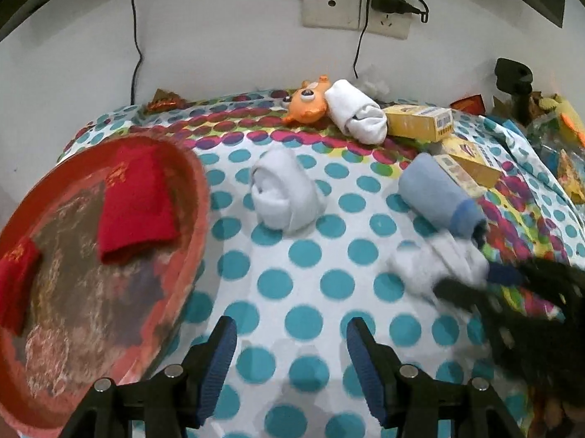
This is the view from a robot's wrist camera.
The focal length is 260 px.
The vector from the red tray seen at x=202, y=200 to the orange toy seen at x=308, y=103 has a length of 0.179 metres.
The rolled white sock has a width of 0.044 metres.
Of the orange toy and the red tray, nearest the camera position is the red tray.
